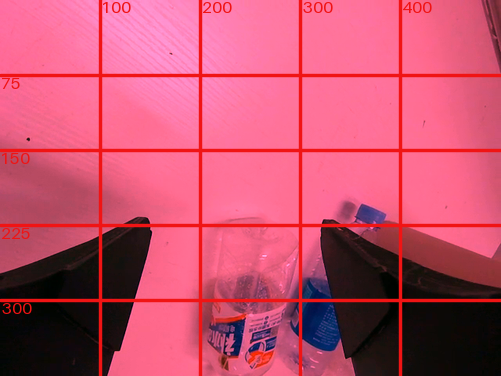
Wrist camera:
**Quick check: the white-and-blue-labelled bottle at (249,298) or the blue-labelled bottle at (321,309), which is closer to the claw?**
white-and-blue-labelled bottle

